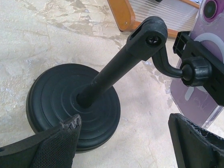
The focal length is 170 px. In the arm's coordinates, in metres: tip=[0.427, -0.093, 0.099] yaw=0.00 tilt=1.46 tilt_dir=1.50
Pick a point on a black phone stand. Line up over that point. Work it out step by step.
Black phone stand: pixel (72, 107)
Where the gripper would land: (93, 140)
Error right in the image ~ -0.033 m
Error up in the image ~ 0.030 m
Image right, in the arm's axes = (cos(yaw), sin(yaw)) = (cos(0.00), sin(0.00)) = (1.000, 0.000)
Image up, in the arm's axes = (-sin(yaw), cos(yaw)) = (0.000, 1.000)
Move = error right * image right + error up * image up = -0.033 * (1.000, 0.000) + 0.030 * (0.000, 1.000) = (-0.033, 0.030) m
Goal = tip + move = (0.427, -0.093) + (-0.033, 0.030) = (0.394, -0.063) m
Distance to move = sqrt((-0.033)**2 + 0.030**2) = 0.045 m
Lined up before the move (within 0.02 m)? 0.045 >= 0.02, so no
